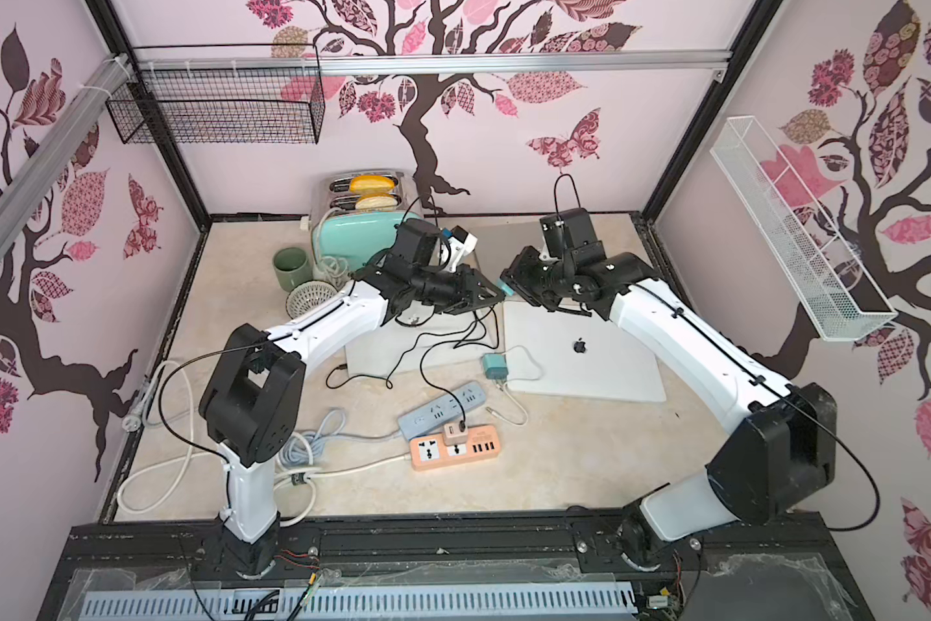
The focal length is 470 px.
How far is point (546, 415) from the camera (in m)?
0.897
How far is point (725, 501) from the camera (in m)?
0.480
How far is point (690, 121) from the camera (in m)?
1.059
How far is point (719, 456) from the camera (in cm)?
46.6
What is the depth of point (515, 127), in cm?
108.9
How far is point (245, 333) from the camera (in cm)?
51.5
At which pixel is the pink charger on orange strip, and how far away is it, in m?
(452, 435), 0.806 m
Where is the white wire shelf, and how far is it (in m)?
(769, 199), 0.873 m
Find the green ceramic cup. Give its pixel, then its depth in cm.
(292, 267), 105.6 cm
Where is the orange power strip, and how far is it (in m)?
(482, 443), 0.838 m
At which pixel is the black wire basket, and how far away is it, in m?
(271, 90), 0.952 m
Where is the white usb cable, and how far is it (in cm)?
(503, 382), 93.0 cm
